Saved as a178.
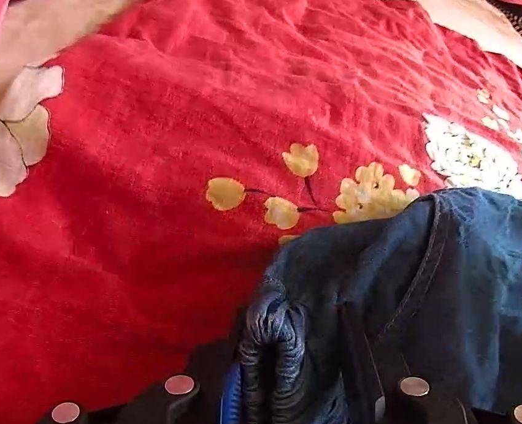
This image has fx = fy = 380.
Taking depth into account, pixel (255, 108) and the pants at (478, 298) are 13.6 centimetres apart.
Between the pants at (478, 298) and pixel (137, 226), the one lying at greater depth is pixel (137, 226).
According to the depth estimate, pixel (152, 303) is 13.8 centimetres from the camera.
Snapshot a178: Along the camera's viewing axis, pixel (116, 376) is 11.3 centimetres out.
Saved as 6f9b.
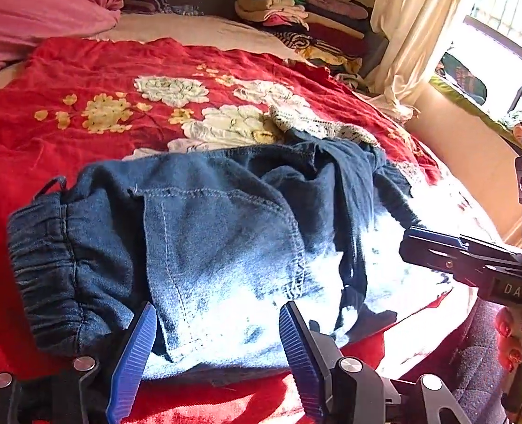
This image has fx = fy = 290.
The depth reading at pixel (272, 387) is 16.0 centimetres.
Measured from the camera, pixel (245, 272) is 17.0 centimetres away.
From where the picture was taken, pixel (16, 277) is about 10.0 centimetres away.
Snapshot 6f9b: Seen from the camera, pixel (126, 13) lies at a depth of 124.4 centimetres.
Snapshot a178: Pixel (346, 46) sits 33.4 centimetres from the camera.
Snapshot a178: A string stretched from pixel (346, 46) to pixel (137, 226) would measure 28.0 centimetres.
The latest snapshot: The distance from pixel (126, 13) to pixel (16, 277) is 175.9 centimetres.
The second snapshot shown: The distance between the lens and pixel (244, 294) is 16.3 centimetres.
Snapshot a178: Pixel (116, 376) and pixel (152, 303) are 3.3 centimetres apart.
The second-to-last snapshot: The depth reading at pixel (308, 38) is 32.8 centimetres.
